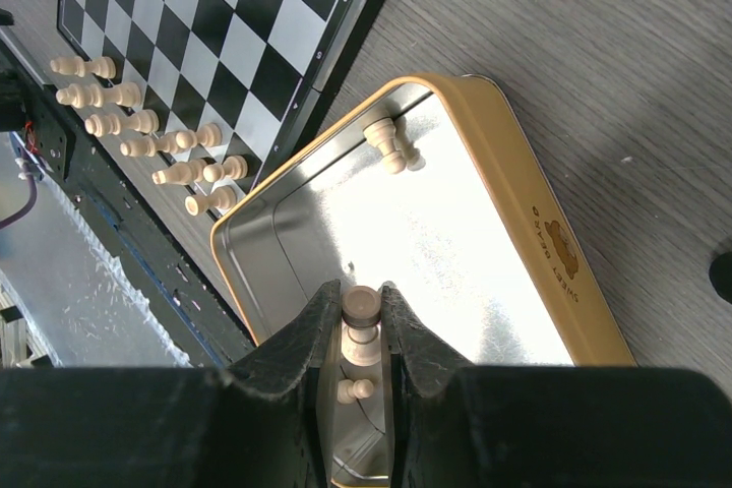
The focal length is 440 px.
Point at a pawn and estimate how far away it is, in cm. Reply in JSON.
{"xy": [222, 197], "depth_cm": 30.3}
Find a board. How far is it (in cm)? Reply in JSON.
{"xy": [236, 63], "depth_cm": 27.1}
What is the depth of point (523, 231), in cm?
16.4
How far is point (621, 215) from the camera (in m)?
0.189
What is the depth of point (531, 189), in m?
0.181
